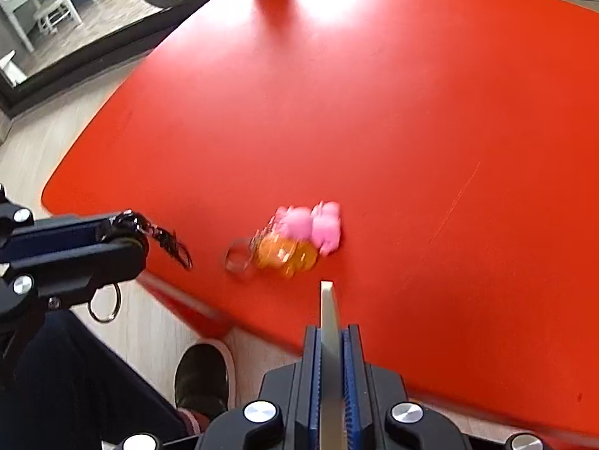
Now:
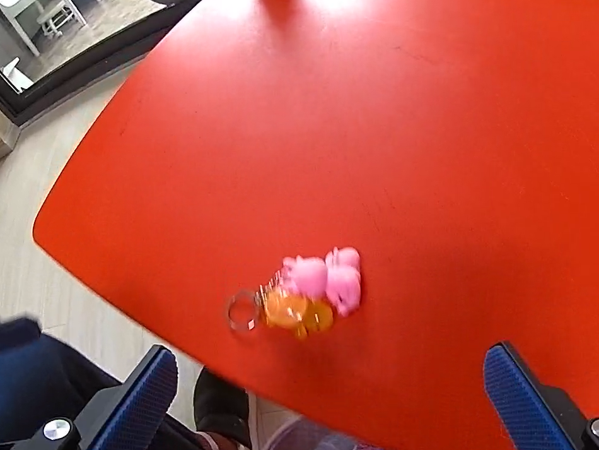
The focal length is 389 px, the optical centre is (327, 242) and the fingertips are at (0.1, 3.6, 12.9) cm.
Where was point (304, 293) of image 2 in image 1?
[293, 236]
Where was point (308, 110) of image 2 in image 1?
[299, 104]
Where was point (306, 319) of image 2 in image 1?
[293, 258]
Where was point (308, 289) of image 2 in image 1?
[296, 233]
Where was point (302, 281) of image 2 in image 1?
[291, 226]
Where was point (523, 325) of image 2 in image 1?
[485, 274]
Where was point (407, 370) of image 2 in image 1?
[378, 302]
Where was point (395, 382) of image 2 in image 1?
[369, 311]
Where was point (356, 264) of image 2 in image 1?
[337, 215]
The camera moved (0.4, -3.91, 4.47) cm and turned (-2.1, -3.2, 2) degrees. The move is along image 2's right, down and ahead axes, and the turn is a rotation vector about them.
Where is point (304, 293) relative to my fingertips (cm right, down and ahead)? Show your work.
In image 1: (293, 236)
Lens distortion: small
With the camera's turn undone = (293, 236) rotated by (2.1, 3.2, -2) degrees = (314, 223)
Shift in y = 223 − 293 = -70 px
Pixels from centre = 223 − 242 = -19 px
Depth = (focal length × move down − pixels from centre × move ahead) ÷ shift = (389 × (-3.91) − (-19) × 4.47) ÷ (-70) = (-1520.99 − (-84.93)) ÷ (-70) = -1436.06 ÷ (-70) = 20.5 cm
Right of the camera = (x − centre x) × depth ÷ focal length = (304 − 327) × 20.5 ÷ 389 = -1.2 cm
Down from the camera = (y − centre y) × depth ÷ focal length = (293 − 242) × 20.5 ÷ 389 = 2.7 cm
From the fingertips = (right, down, depth) − fingertips = (-1.2, 2.7, 20.5) − (0.1, 3.6, 12.9) = (-1.3, -0.9, 7.6) cm
Is that point where the fingertips would close? no
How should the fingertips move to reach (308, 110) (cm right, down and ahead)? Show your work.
In image 1: (299, 104)
Lens distortion: too large to triangulate
Depth ≈ 29.1 cm
Right of the camera ≈ -1.6 cm
Down from the camera ≈ -10.3 cm
From the fingertips = (right, down, depth) − fingertips = (-1.6, -10.3, 29.1) − (0.1, 3.6, 12.9) = (-1.7, -13.9, 16.2) cm
Is that point where the fingertips would close? no
